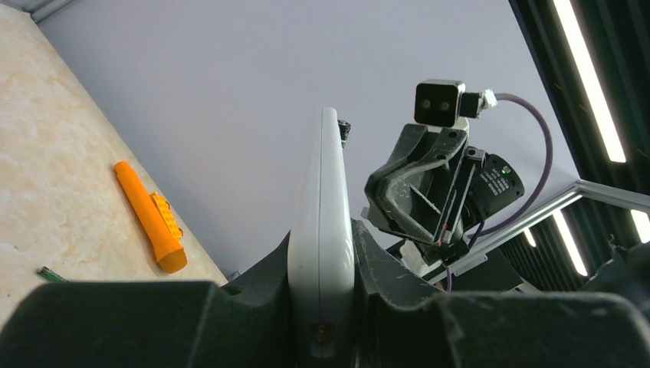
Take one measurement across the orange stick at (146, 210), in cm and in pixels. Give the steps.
True size ≈ 23.6 cm
Endpoints: (122, 161), (177, 270)
Apparent size = √((177 - 122)² + (270 - 161)²) = 122 px
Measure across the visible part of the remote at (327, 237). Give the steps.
True size ≈ 1.7 cm
Endpoints: (290, 237), (352, 237)
Apparent size = 352 - 290 = 62 px
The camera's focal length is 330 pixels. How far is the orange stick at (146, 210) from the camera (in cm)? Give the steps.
Distance from the camera = focal length · true size / apparent size = 330 · 23.6 / 122 = 63.8 cm
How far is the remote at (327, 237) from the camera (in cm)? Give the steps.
Distance from the camera = focal length · true size / apparent size = 330 · 1.7 / 62 = 9.0 cm
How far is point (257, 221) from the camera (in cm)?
85.2
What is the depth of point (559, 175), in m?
0.910
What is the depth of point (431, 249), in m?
0.400
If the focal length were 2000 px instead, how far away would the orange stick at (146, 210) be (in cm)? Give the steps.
Distance from the camera = focal length · true size / apparent size = 2000 · 23.6 / 122 = 386.9 cm
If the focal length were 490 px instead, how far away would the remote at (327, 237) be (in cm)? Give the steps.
Distance from the camera = focal length · true size / apparent size = 490 · 1.7 / 62 = 13.4 cm
